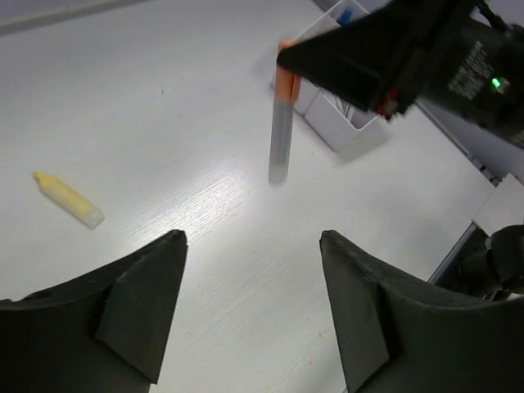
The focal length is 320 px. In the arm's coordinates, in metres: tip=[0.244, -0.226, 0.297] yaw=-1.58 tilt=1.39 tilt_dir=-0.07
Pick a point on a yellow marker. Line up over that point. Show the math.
Yellow marker: at (53, 187)
Spot straight below the gripper: (196, 319)
Offset right in the image ≈ -0.188 m
Offset up in the image ≈ 0.145 m
Image right, in the arm's axes = (cos(yaw), sin(yaw)) = (cos(-1.58), sin(-1.58)) = (-0.009, -1.000)
Image up, in the arm's axes = (-sin(yaw), cos(yaw)) = (1.000, -0.009)
Move = offset right × image right + offset up × image up = -0.188 × (-0.009, -1.000) + 0.145 × (1.000, -0.009) = (0.147, 0.187) m
Target = tip + move = (0.244, -0.226) + (0.147, 0.187) = (0.391, -0.039) m
Distance to move = √(0.147² + 0.187²) = 0.238 m
Lined up before moving (within 0.02 m)? 0.238 ≥ 0.02, so no
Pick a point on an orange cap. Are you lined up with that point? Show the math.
Orange cap: at (286, 81)
Spot straight below the gripper: (196, 319)
Offset right in the image ≈ 0.034 m
Offset up in the image ≈ 0.143 m
Image right, in the arm's axes = (cos(yaw), sin(yaw)) = (cos(-1.58), sin(-1.58)) = (-0.009, -1.000)
Image up, in the arm's axes = (-sin(yaw), cos(yaw)) = (1.000, -0.009)
Move = offset right × image right + offset up × image up = 0.034 × (-0.009, -1.000) + 0.143 × (1.000, -0.009) = (0.143, -0.035) m
Target = tip + move = (0.244, -0.226) + (0.143, -0.035) = (0.387, -0.261) m
Distance to move = √(0.143² + (-0.035)²) = 0.147 m
Lined up (within 0.02 m)? 0.147 ≥ 0.02, so no
